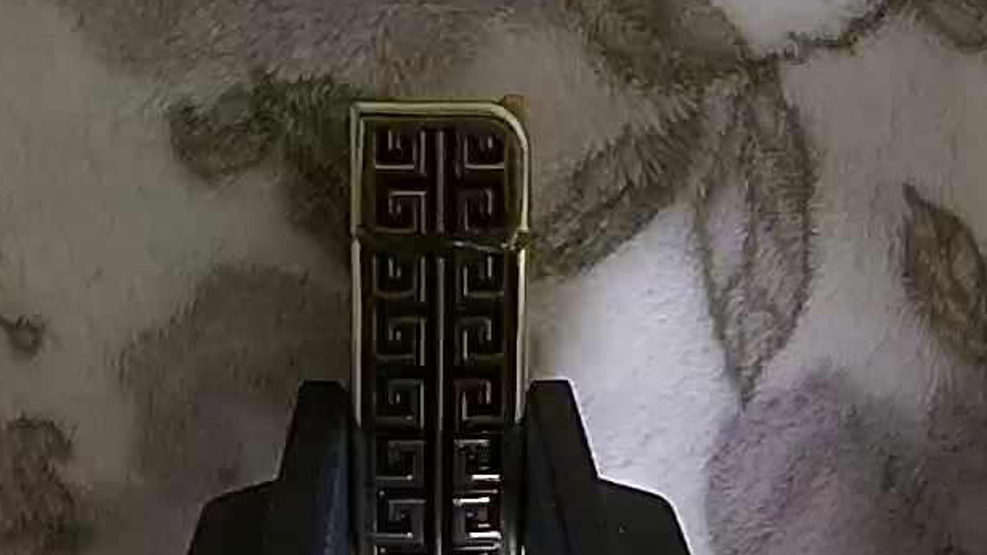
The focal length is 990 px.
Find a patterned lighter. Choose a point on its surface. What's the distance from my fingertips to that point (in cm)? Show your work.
Where the fingertips would meet: at (420, 415), depth ≈ 13.1 cm
Patterned lighter: at (440, 342), depth ≈ 11.2 cm
Ahead = object depth - fingertip depth = 11.2 - 13.1 = -1.9 cm
Right of the fingertips ≈ 0.2 cm
Down from the fingertips ≈ -1.4 cm
Total distance = √(ahead² + right² + down²) = √((-1.9)² + 0.2² + (-1.4)²) = 2.4 cm
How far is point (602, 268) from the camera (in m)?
0.13
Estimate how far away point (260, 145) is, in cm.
12.5
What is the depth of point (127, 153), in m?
0.12
